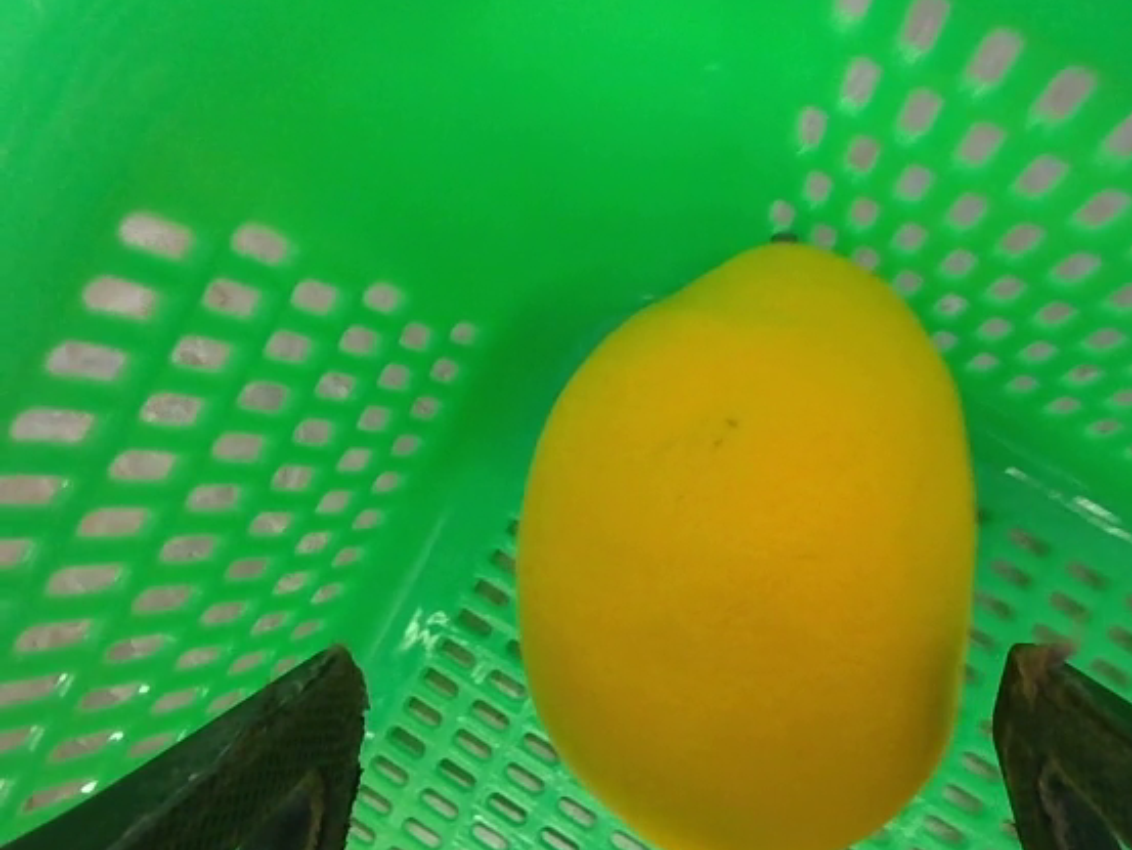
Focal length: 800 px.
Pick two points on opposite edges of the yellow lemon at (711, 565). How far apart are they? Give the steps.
Actual size: about 6.1 cm
Endpoints: (518, 565), (973, 565)
Apparent size = 973 - 518 = 455 px
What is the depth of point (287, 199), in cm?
9.0
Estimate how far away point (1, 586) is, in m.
0.082
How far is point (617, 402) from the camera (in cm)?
10.6
